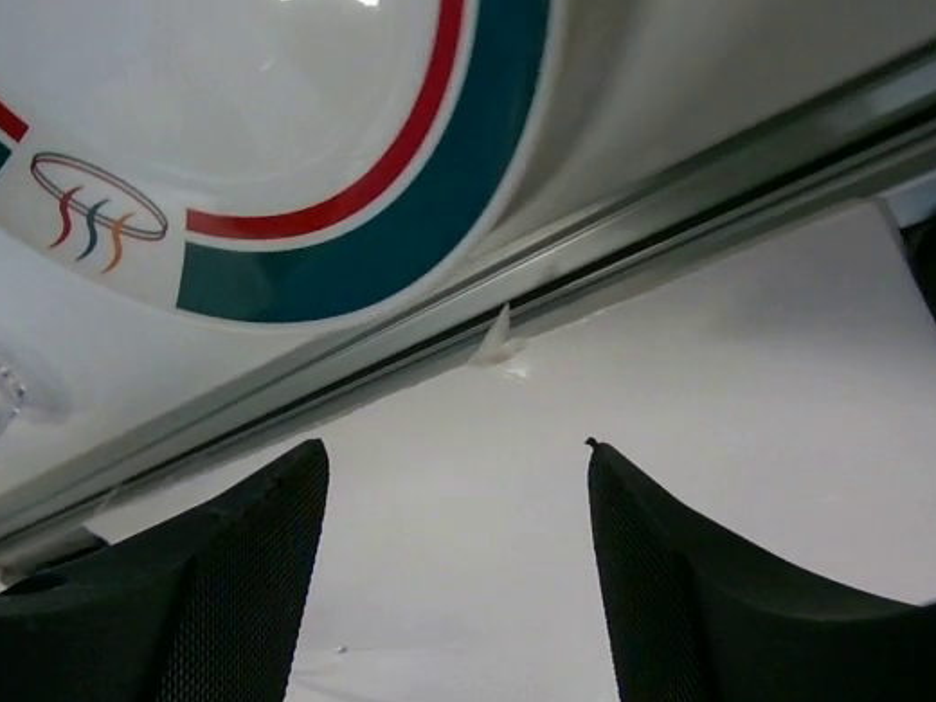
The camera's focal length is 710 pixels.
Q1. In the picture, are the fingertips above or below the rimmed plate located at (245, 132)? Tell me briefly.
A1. In the picture, the fingertips are below the rimmed plate located at (245, 132).

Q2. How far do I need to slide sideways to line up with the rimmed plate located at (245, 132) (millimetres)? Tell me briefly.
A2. Probably 55mm to the left.

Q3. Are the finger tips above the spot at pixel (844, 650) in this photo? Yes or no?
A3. Yes.

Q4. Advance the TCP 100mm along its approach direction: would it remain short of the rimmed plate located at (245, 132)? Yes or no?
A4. No.

